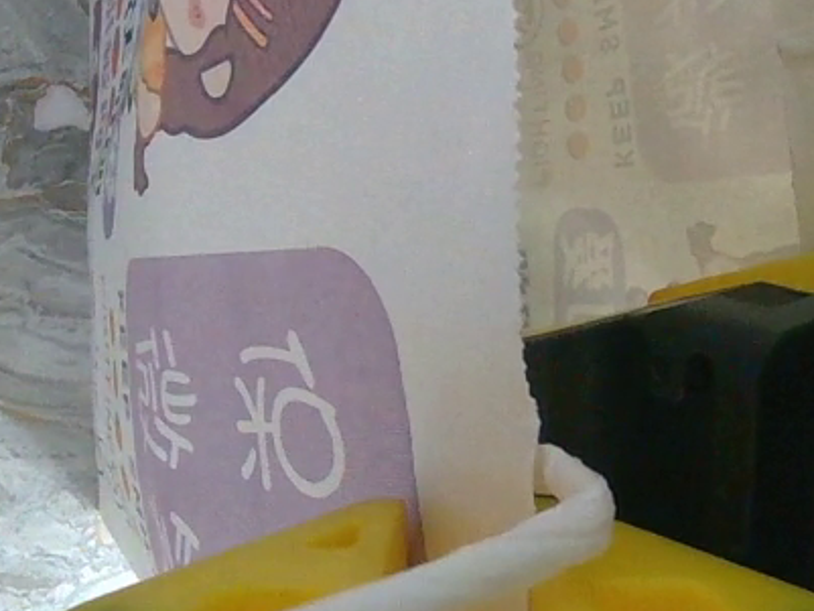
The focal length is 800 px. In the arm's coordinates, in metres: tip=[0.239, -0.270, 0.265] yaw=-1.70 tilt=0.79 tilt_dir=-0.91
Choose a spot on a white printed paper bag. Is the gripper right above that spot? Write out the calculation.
White printed paper bag: pixel (303, 208)
Where the gripper would land: (74, 385)
Offset right in the image ≈ -0.012 m (measured in the arm's xy plane; from this camera angle, the point appears right of the landing spot)
Offset up in the image ≈ 0.041 m
Image right, in the arm's axes = (cos(yaw), sin(yaw)) = (cos(-1.70), sin(-1.70)) = (-0.129, -0.992)
Image up, in the arm's axes = (-sin(yaw), cos(yaw)) = (0.992, -0.129)
Move = offset right × image right + offset up × image up = -0.012 × (-0.129, -0.992) + 0.041 × (0.992, -0.129) = (0.042, 0.007) m
Goal = tip + move = (0.239, -0.270) + (0.042, 0.007) = (0.281, -0.263) m
Distance to move = √(0.042² + 0.007²) = 0.043 m
Lined up (within 0.02 m)? 0.043 ≥ 0.02, so no
